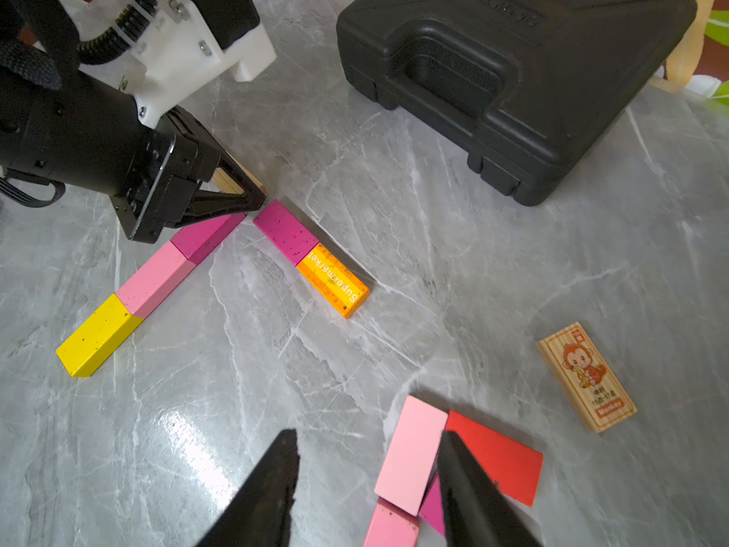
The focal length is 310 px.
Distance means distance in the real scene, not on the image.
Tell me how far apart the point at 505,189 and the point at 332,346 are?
0.600 feet

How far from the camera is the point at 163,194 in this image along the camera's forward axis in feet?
0.598

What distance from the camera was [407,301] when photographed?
0.247 meters

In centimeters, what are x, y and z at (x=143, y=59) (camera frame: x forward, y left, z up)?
(17.2, 12.4, 11.2)

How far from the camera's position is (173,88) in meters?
0.181

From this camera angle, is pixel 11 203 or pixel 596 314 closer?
pixel 596 314

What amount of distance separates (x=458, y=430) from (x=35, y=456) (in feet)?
1.061

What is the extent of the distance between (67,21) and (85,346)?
218 millimetres

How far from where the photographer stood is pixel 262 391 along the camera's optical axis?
0.238 m

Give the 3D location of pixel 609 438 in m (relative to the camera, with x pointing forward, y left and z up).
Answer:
(0.202, -0.162, -0.102)

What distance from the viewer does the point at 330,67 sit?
0.341 meters

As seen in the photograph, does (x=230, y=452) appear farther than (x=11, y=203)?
No

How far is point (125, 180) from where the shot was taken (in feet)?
0.599

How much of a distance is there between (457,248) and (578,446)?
151 mm

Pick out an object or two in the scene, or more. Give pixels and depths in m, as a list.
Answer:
- pale pink block (410,452): 0.202 m

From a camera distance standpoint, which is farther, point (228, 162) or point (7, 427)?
point (7, 427)

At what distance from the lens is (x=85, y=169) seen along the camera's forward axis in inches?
6.52

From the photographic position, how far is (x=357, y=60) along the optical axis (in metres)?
0.282
